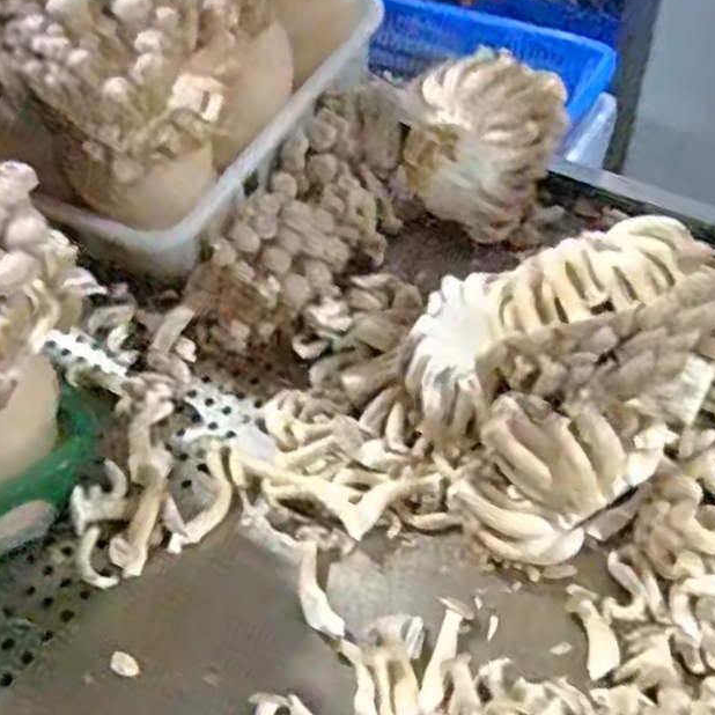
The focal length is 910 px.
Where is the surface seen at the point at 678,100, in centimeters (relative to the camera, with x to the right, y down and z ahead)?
(58.8, -47.1, 166.5)

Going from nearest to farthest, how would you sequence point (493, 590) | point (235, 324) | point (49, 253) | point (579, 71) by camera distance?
point (49, 253)
point (493, 590)
point (235, 324)
point (579, 71)

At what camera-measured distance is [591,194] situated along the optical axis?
101.1 centimetres

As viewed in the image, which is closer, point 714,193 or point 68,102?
point 68,102

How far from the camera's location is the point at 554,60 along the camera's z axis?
4.899 feet

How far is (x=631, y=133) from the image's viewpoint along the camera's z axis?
1723mm

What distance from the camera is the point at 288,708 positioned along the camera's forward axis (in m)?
0.61

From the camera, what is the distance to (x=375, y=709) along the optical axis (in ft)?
1.98

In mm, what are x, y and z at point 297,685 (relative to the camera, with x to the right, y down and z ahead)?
(-43, 238, 649)

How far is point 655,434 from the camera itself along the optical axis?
64.8 cm

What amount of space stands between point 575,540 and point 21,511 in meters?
0.42

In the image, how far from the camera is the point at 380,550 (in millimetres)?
707

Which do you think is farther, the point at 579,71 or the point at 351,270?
the point at 579,71

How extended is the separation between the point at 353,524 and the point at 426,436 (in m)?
0.11

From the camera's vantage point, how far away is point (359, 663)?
2.056 ft

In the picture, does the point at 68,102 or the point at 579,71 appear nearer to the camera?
the point at 68,102

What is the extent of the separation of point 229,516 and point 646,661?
1.101 feet

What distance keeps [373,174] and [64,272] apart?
18.35 inches

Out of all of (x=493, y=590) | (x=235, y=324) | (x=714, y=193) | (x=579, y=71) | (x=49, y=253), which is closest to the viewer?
(x=49, y=253)

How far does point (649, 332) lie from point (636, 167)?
1.19m

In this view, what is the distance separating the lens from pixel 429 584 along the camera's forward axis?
683 millimetres

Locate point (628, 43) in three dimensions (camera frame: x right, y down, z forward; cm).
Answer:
(49.8, -57.5, 167.7)

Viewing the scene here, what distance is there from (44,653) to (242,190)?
478 millimetres
